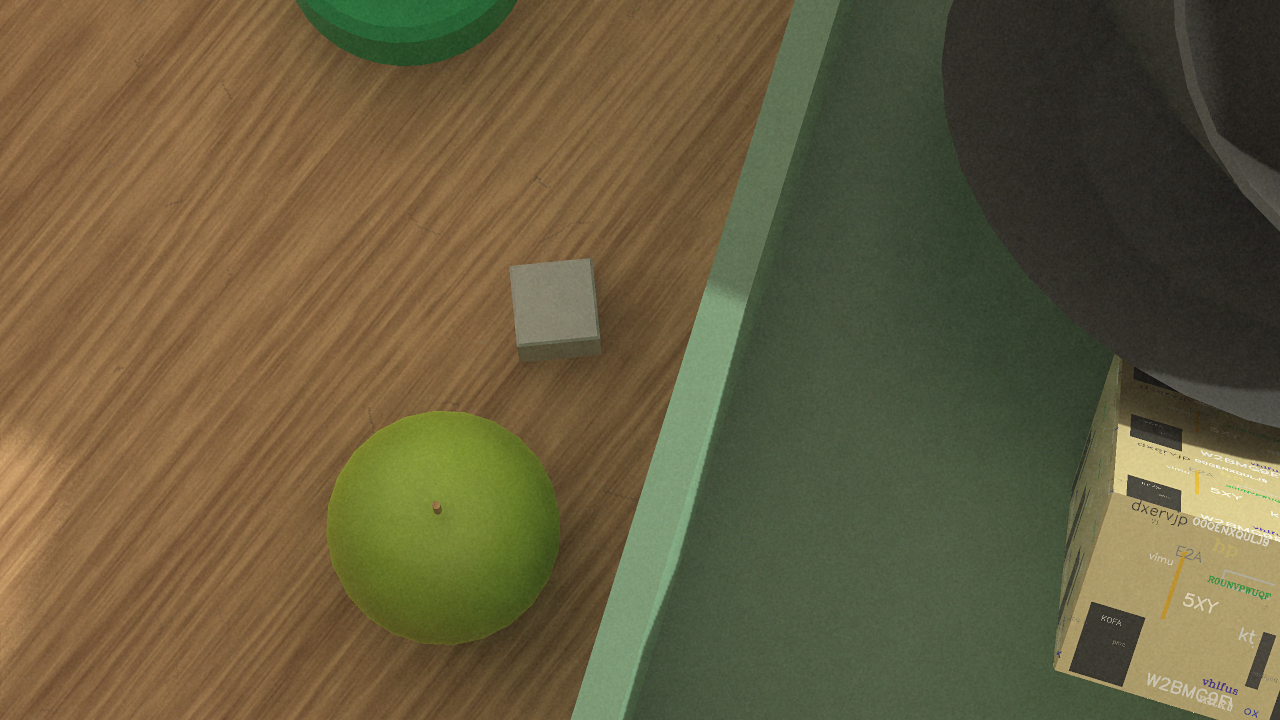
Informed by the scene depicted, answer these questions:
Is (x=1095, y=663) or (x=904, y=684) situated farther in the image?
(x=904, y=684)

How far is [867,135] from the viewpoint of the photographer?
3.975ft

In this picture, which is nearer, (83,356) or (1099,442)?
(1099,442)

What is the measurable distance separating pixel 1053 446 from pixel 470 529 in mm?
200

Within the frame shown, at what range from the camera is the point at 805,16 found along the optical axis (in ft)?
3.60

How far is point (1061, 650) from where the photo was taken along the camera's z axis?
3.386 ft

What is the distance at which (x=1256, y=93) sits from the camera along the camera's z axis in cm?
112.2

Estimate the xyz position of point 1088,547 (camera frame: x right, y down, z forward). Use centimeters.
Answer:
(12.6, 5.3, 103.5)

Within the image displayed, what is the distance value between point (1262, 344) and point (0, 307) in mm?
410

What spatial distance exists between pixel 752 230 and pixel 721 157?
132 millimetres

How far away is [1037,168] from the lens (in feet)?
3.64

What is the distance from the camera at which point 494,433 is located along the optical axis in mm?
1142

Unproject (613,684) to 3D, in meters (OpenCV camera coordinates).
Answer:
(-0.008, 0.094, 1.058)

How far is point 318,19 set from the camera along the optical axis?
47.22 inches

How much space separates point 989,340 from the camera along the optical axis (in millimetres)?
1198

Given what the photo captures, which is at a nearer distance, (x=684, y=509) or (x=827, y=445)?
(x=684, y=509)

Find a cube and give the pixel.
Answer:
(555, 310)

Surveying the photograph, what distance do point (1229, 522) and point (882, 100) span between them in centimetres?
25.0
